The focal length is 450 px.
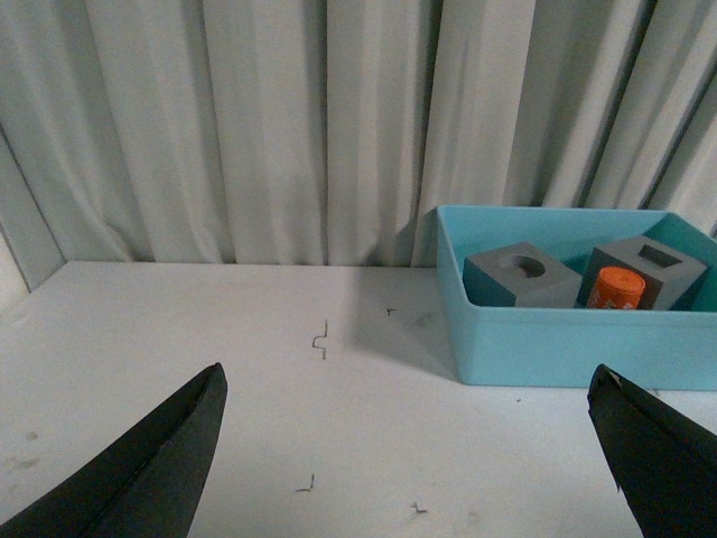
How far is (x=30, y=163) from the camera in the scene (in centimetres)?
56.4

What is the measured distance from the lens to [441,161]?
549mm

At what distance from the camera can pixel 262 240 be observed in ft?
2.06

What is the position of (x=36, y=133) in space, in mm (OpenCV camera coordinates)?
(-390, -171, 536)

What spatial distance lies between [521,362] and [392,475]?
0.17 metres

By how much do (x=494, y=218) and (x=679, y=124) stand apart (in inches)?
9.74

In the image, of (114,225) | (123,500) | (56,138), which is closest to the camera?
(123,500)

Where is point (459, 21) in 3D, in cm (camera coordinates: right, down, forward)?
(10.5, -26.3, 46.0)

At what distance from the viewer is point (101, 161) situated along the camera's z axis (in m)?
0.57

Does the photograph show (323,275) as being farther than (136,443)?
Yes

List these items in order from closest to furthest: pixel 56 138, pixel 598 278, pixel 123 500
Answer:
1. pixel 123 500
2. pixel 598 278
3. pixel 56 138

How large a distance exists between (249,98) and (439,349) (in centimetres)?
36.0

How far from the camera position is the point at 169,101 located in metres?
0.52

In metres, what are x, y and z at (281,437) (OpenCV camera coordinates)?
(-0.069, 0.146, 0.403)

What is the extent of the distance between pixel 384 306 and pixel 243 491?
282mm

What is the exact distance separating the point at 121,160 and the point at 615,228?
657 millimetres

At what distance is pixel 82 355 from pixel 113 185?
23.4 centimetres

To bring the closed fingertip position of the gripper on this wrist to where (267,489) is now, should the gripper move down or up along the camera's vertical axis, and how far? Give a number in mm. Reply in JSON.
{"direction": "down", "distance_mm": 151}

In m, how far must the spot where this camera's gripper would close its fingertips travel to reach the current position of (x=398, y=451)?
0.32

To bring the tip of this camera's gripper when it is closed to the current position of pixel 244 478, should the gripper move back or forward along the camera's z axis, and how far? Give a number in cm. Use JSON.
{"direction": "forward", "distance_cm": 26.6}

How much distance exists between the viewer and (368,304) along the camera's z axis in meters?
0.57

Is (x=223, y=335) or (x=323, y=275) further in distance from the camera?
(x=323, y=275)

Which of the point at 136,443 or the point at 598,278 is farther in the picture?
the point at 598,278

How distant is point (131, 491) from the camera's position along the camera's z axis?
66 millimetres

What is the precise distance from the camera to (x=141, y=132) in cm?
53.1

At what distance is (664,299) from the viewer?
1.606 ft

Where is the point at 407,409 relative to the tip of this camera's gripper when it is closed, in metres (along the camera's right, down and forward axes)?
(0.038, 0.108, 0.331)
